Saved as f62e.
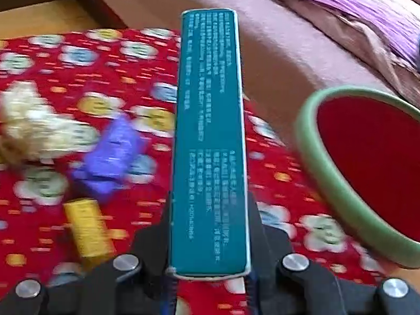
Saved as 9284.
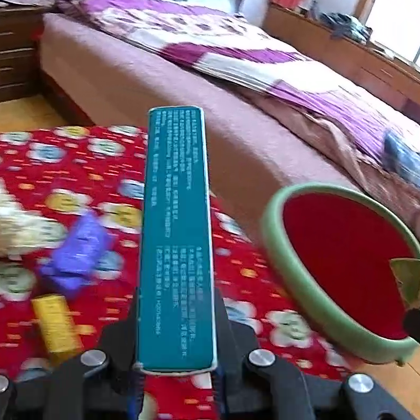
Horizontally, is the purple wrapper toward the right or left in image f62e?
left
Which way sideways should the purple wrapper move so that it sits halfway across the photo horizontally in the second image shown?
right
